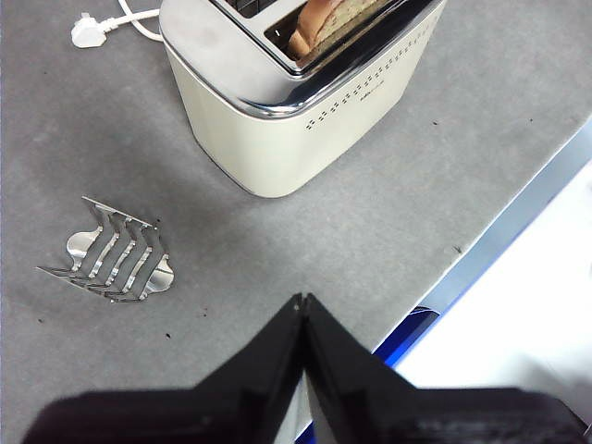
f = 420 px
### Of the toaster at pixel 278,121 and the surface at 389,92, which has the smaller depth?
toaster at pixel 278,121

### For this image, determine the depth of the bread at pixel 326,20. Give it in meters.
0.314

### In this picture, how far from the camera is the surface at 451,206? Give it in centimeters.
48.8

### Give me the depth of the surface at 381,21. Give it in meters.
0.329

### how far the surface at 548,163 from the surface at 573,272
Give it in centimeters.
13.7

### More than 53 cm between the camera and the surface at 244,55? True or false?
False.

